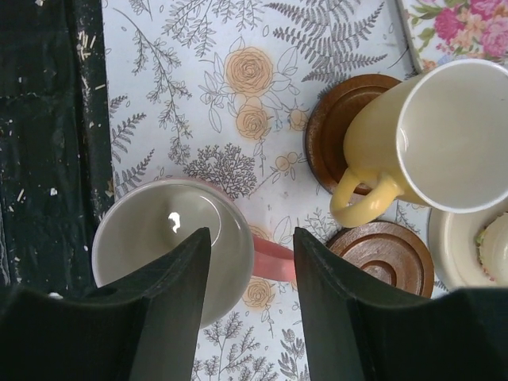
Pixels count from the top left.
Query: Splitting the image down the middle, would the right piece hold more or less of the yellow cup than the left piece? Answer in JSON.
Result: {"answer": "more"}
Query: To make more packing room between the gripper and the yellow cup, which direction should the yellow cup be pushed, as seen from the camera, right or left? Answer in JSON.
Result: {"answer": "right"}
